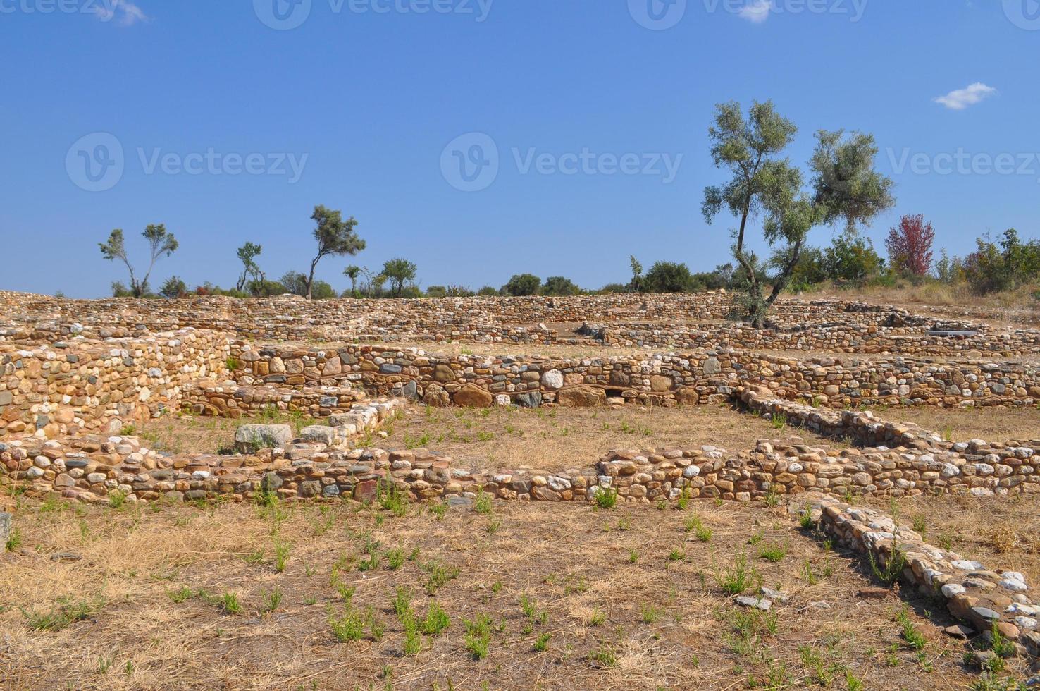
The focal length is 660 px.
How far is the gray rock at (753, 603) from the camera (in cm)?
469.5
